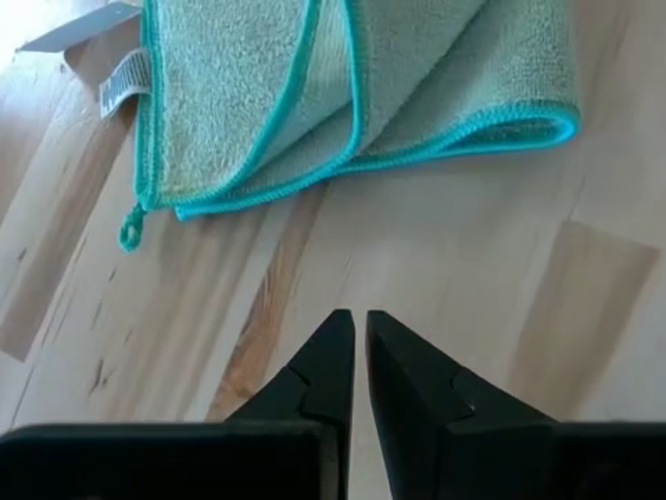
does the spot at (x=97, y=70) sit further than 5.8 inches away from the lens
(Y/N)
Y
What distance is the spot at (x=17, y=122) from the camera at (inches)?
That's 8.5 inches.
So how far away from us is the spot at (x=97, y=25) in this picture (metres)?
Roughly 0.213 metres from the viewpoint.
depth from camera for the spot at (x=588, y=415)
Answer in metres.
The spot at (x=588, y=415) sits about 0.145 metres away.
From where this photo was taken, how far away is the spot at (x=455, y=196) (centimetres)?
Around 16.7 centimetres.
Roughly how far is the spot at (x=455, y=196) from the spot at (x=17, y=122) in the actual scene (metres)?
approx 0.210 metres
